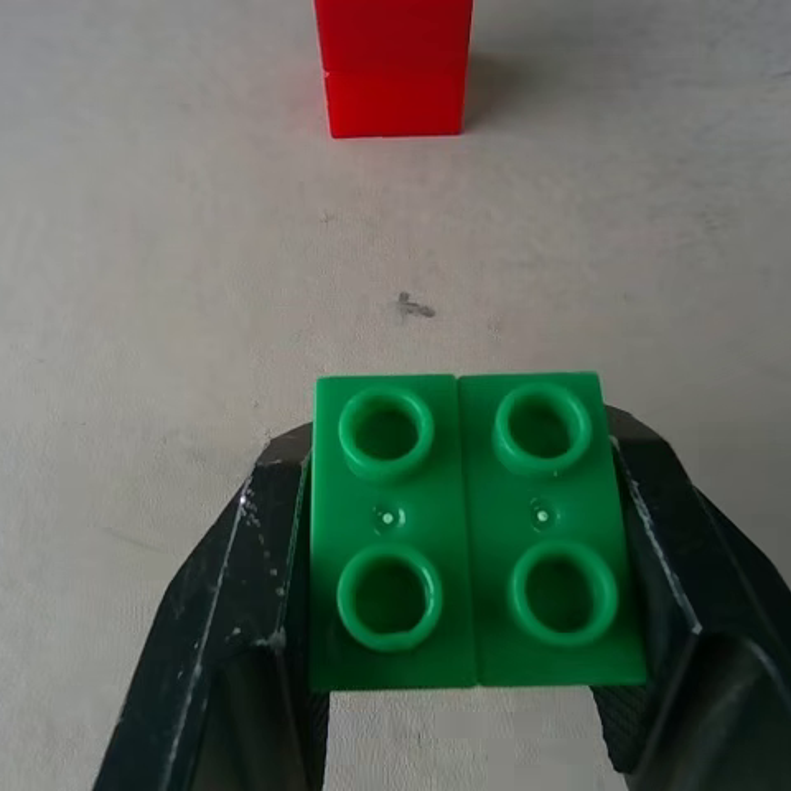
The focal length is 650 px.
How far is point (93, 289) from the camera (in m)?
0.147
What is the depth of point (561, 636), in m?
0.063
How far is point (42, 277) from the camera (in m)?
0.148
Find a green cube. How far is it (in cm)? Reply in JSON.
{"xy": [391, 622], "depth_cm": 6.6}
